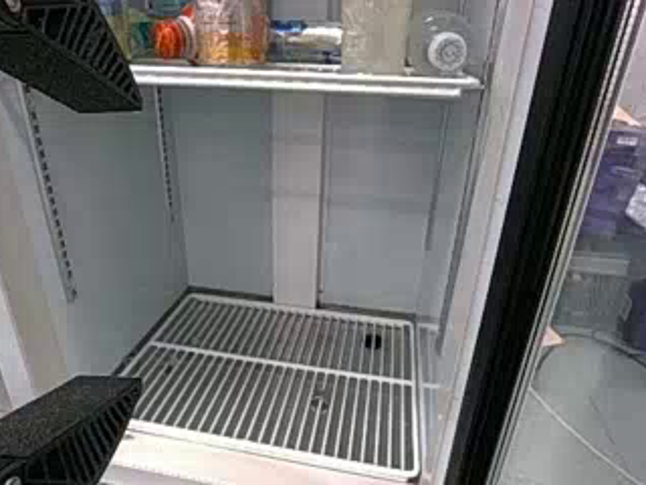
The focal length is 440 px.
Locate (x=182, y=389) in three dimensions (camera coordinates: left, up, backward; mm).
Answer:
(213, -223, -658)

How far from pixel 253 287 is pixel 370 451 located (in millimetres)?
420

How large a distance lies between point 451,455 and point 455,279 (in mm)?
162

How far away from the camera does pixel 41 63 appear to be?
123mm

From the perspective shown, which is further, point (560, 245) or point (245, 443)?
point (245, 443)

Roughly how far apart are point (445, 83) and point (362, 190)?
1.362 feet

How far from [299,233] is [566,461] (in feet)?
1.895

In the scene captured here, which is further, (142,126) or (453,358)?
(142,126)

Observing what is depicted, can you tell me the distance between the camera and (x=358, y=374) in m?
0.705

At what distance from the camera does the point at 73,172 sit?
0.543m

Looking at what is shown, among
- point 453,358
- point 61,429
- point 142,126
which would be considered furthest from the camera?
point 142,126

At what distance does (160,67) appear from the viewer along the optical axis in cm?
39.0

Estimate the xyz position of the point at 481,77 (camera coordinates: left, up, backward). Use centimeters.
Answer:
(-13.6, 14.2, -38.0)

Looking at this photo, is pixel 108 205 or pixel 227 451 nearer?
pixel 227 451

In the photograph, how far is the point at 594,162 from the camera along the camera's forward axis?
251 millimetres

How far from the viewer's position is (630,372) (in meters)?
0.248

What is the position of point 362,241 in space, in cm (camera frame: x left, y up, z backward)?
(-7.2, 0.2, -81.2)

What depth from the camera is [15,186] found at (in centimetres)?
45.5

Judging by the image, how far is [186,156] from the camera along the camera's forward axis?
0.793 meters

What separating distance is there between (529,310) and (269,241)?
600 mm

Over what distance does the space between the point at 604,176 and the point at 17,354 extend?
59.1 centimetres

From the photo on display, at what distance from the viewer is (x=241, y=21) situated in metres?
0.407

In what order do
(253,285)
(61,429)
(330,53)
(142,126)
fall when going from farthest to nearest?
1. (253,285)
2. (142,126)
3. (330,53)
4. (61,429)
